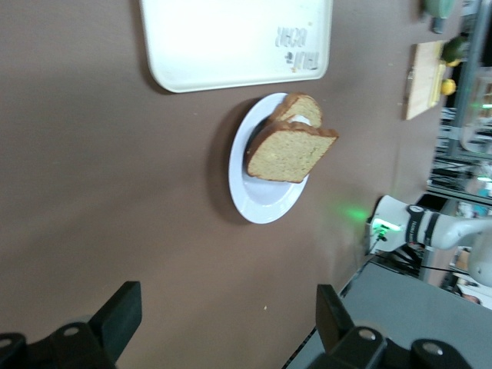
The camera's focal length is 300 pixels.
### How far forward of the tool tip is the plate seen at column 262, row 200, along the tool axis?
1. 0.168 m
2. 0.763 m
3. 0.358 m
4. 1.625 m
3

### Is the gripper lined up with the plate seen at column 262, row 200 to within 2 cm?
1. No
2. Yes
1

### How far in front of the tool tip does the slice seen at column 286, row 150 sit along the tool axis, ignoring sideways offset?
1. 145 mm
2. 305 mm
2

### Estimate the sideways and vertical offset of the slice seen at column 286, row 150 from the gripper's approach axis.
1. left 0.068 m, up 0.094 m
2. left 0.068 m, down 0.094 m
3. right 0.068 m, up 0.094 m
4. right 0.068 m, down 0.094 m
3

